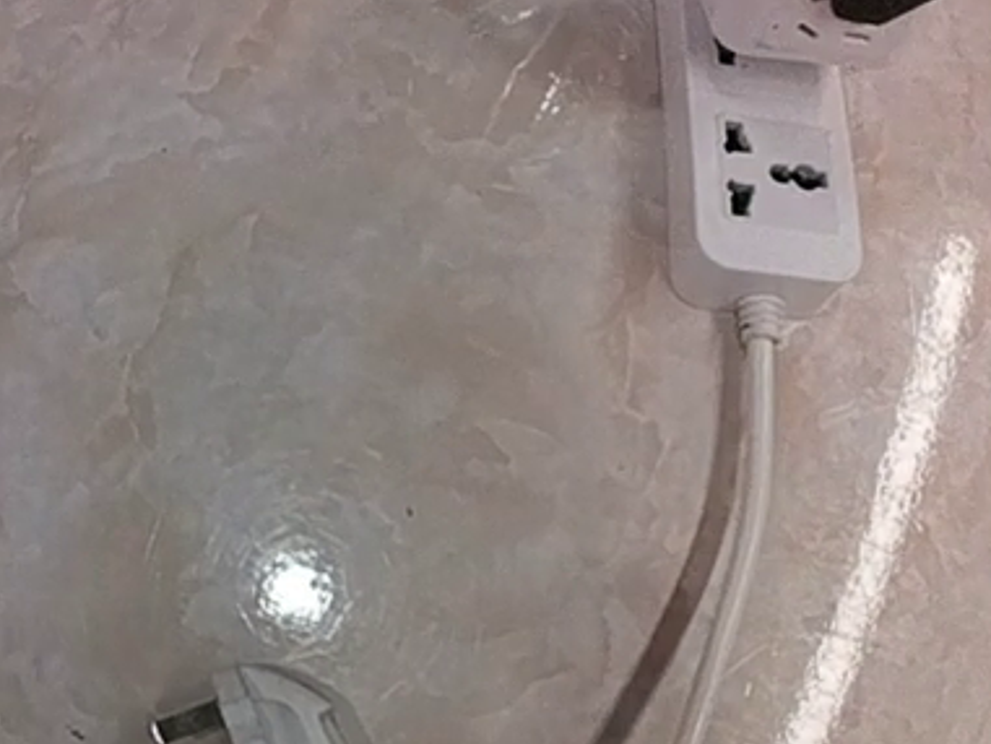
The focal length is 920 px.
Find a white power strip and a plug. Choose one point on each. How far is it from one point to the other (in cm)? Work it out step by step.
White power strip: pixel (766, 222), depth ≈ 22.1 cm
Plug: pixel (287, 729), depth ≈ 22.7 cm
Offset across the image ≈ 18.3 cm
Depth offset = 22.7 - 22.1 = 0.6 cm
Total distance = √(offset across the image² + depth offset²) = √(18.3² + 0.6²) = 18.3 cm
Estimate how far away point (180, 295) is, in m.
0.263
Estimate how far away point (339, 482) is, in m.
0.252
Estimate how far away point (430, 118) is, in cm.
26.4
